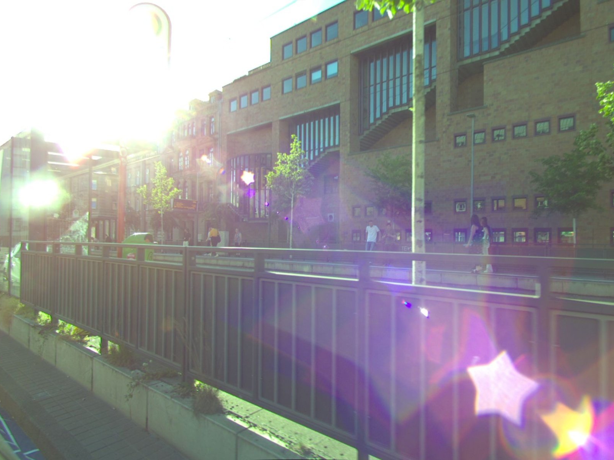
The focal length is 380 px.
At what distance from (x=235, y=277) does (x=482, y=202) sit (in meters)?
20.8

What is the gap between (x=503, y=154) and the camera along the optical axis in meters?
24.3

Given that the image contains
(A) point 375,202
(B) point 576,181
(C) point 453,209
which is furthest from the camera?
(A) point 375,202

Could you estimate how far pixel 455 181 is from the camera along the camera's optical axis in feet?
86.0

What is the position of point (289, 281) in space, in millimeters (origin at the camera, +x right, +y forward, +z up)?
(-516, 11463, -1487)

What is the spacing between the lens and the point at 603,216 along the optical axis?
20.9 metres

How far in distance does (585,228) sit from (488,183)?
19.0 feet

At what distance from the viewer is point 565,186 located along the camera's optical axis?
1881cm

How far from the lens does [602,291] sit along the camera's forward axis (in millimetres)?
8870

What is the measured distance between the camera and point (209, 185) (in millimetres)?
45575

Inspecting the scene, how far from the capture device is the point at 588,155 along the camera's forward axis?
1880cm

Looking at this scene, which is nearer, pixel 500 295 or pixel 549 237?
pixel 500 295

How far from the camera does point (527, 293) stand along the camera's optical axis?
9626mm

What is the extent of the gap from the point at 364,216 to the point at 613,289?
2240 cm

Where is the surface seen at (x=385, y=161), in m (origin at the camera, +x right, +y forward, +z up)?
(5.46, 26.66, 4.65)

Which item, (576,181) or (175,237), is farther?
(175,237)

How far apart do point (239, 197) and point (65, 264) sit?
35.5m

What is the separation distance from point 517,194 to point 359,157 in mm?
12130

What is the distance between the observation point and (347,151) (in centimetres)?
3216

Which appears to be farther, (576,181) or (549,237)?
(549,237)

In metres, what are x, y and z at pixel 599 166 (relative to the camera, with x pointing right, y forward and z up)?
(14.12, 18.63, 2.98)

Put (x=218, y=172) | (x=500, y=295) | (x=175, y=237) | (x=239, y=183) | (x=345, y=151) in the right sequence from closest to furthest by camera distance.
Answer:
1. (x=500, y=295)
2. (x=345, y=151)
3. (x=239, y=183)
4. (x=218, y=172)
5. (x=175, y=237)

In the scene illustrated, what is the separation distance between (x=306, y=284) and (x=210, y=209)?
29670 millimetres
